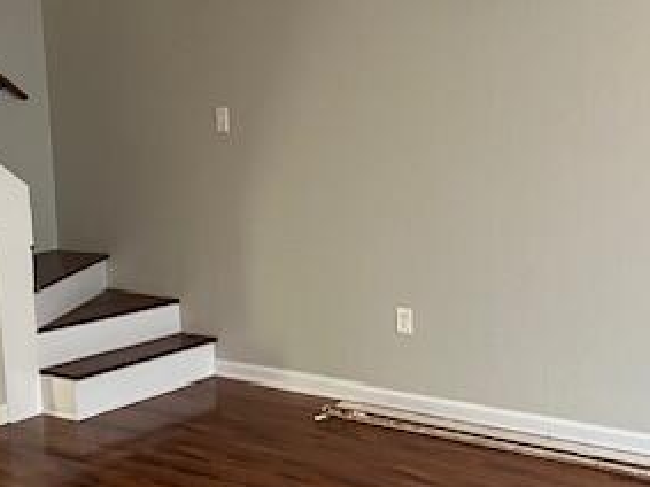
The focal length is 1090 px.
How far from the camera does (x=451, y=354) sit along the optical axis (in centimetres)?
445

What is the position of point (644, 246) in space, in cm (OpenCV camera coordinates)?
(114, 1, 387)

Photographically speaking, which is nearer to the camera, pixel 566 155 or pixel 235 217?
pixel 566 155

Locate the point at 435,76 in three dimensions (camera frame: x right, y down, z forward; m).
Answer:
(0.44, -0.66, 4.33)

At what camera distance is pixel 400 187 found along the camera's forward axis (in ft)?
14.8

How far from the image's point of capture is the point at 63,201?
18.9ft

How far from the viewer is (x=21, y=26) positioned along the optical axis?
17.9 ft

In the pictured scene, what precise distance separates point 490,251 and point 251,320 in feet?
4.36

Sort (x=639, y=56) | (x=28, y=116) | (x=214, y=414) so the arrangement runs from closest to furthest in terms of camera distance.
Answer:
(x=639, y=56) < (x=214, y=414) < (x=28, y=116)

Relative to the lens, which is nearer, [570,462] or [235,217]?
[570,462]

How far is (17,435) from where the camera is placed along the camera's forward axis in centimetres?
439

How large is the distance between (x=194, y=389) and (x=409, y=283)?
3.85ft

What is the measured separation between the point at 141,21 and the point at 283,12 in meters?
0.89

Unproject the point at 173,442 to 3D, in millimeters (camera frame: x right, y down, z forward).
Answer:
(-590, 775, 4242)

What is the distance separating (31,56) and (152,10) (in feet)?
2.33

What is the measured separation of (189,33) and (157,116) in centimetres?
44

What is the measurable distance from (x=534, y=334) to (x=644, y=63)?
3.60ft

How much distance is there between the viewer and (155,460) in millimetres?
4031

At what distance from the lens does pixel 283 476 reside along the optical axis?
3.83m

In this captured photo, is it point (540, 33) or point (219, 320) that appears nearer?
point (540, 33)

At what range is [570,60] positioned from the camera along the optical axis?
3964 mm

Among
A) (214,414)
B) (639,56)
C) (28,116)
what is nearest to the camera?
(639,56)

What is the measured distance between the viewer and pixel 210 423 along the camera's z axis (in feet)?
14.7
